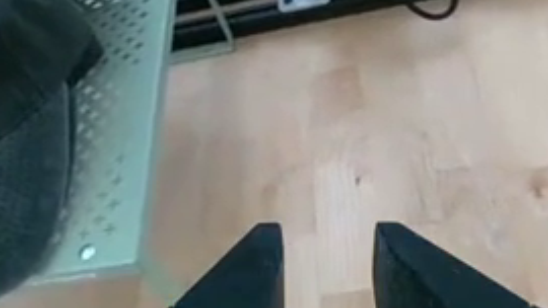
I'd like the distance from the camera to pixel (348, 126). Approximately 55.9 cm.
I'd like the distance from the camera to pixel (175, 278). Approximately 51.2 cm.
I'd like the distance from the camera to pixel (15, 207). Approximately 34.3 cm.
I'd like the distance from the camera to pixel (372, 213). Approximately 50.3 cm.
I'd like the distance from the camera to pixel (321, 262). Approximately 49.0 cm.
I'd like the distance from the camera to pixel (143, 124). Approximately 40.0 cm.
